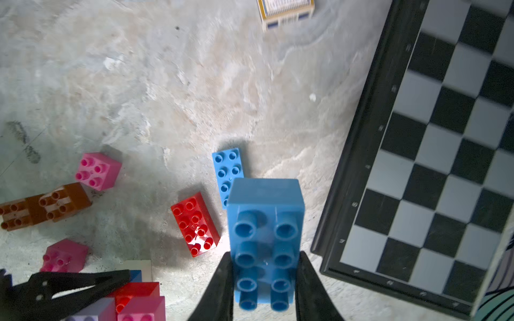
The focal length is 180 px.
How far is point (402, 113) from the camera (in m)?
0.182
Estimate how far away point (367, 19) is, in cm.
20.9
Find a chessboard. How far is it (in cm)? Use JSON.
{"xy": [420, 201], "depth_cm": 19.0}
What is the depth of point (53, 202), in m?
0.205
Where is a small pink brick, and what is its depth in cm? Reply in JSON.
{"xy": [99, 168], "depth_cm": 20.3}
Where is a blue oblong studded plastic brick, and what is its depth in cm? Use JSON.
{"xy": [266, 207], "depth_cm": 7.5}
